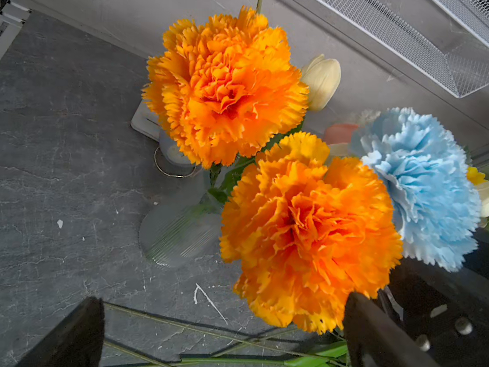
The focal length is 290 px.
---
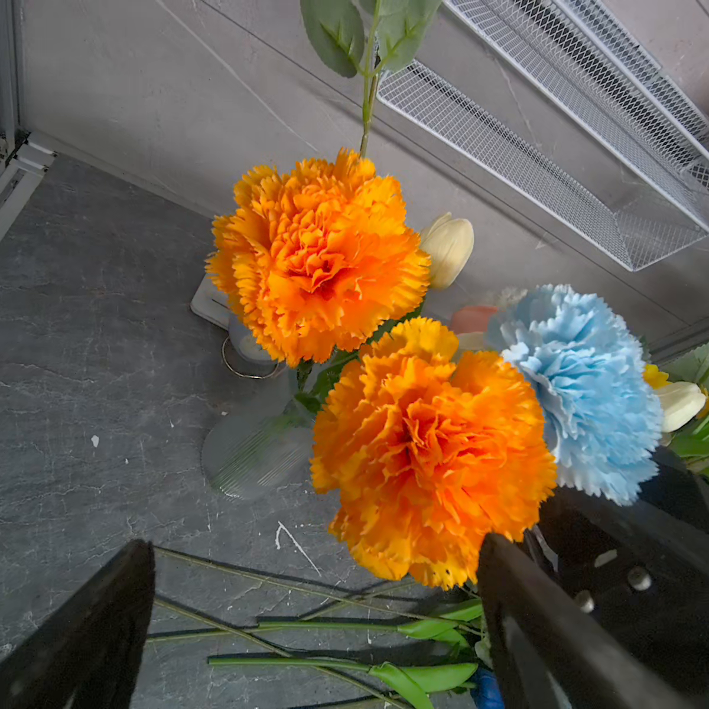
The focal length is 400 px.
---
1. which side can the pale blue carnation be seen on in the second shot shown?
right
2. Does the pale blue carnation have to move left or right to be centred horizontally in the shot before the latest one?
left
